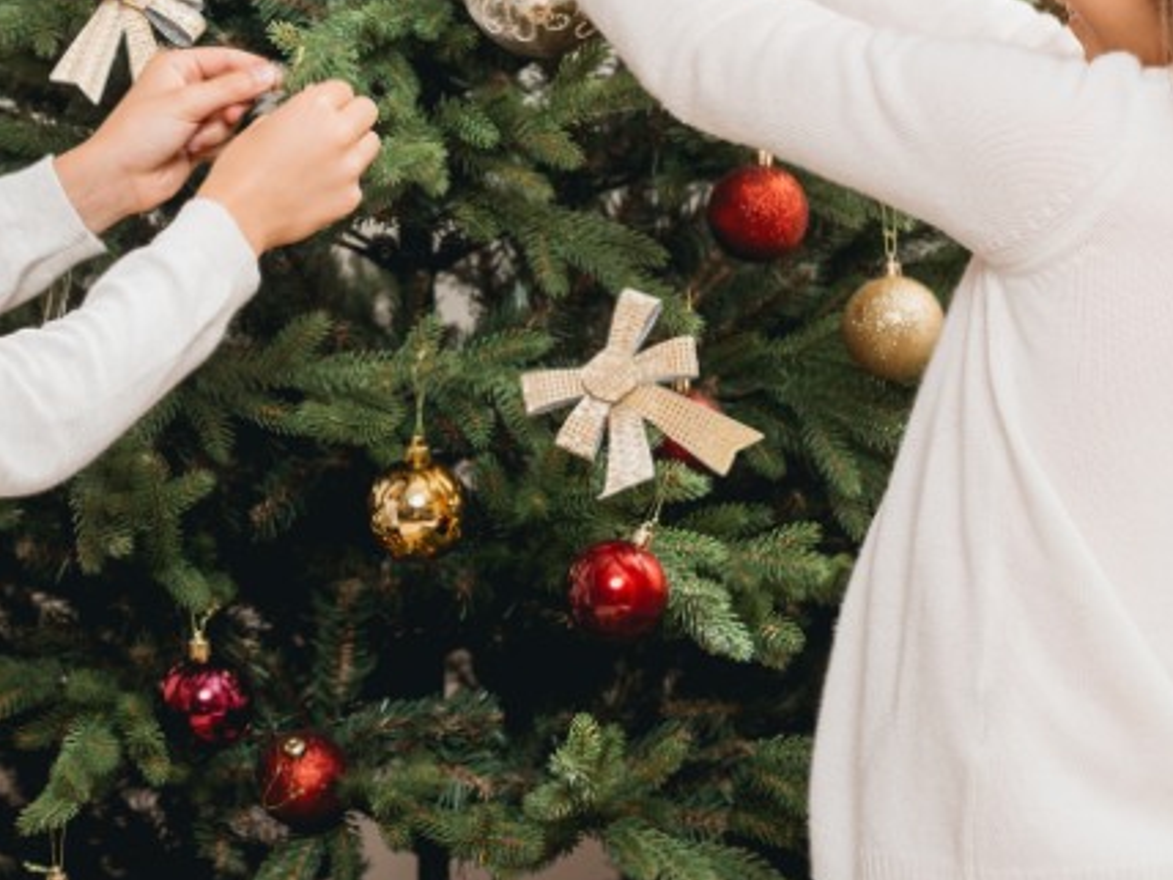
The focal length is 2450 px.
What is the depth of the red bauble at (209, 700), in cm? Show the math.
Endpoints: (160, 699), (249, 699)
Actual size ~ 5.6 cm
Size in pixels = 249 - 160 = 89 px
Depth = focal length * actual size / size in pixels = 2450 * 5.6 / 89 = 154.2 cm
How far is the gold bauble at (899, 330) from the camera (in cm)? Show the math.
Endpoints: (848, 299), (933, 355)
Actual size ~ 6.5 cm
Size in pixels = sqrt((933 - 848)**2 + (355 - 299)**2) = 102 px
Depth = focal length * actual size / size in pixels = 2450 * 6.5 / 102 = 156.1 cm
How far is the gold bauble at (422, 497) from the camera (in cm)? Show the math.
Endpoints: (418, 436), (418, 558)
Actual size ~ 7.5 cm
Size in pixels = 558 - 436 = 122 px
Depth = focal length * actual size / size in pixels = 2450 * 7.5 / 122 = 150.6 cm
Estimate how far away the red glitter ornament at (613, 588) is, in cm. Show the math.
Endpoints: (568, 588), (670, 588)
Actual size ~ 6.0 cm
Size in pixels = 670 - 568 = 102 px
Depth = focal length * actual size / size in pixels = 2450 * 6.0 / 102 = 144.1 cm
